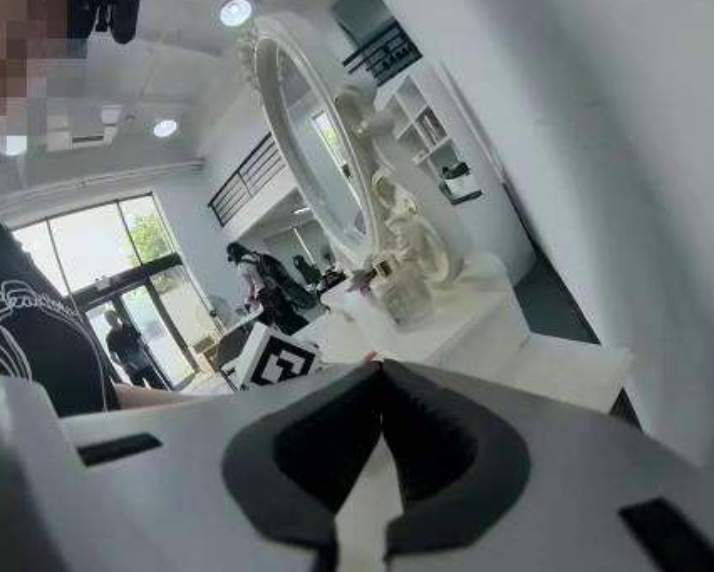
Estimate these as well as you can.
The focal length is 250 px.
Input: Is the surface at [299, 171] in front of the surface at [272, 59], as seen from the camera?
A. Yes
B. No
Output: B
Input: Give me the range from the camera to the surface at [180, 185].
A. 198 in
B. 128 in
Output: A
Input: In this image, which is closer: the surface at [401, 198] or the surface at [396, 32]?
A. the surface at [401, 198]
B. the surface at [396, 32]
Output: A
Input: how about the surface at [240, 130], is it farther than 300 in from the camera
A. Yes
B. No
Output: B
Input: depth of the surface at [609, 119]
A. 14 in
B. 2 in
C. 4 in
D. 8 in
Output: D
Input: Checking: how far is the surface at [299, 171] from the surface at [609, 119]?
A. 57 in
B. 105 in
C. 31 in
D. 17 in
Output: C
Input: Distance of the surface at [272, 59] relative to the surface at [180, 185]?
A. 510 in
B. 244 in
C. 1065 in
Output: B
